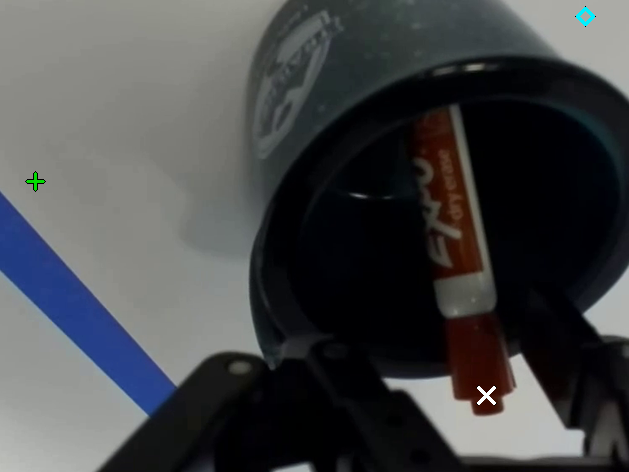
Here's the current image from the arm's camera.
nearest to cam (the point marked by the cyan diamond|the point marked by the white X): The point marked by the white X
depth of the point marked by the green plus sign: 22.4 centimetres
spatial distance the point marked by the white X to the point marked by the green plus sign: 16.9 centimetres
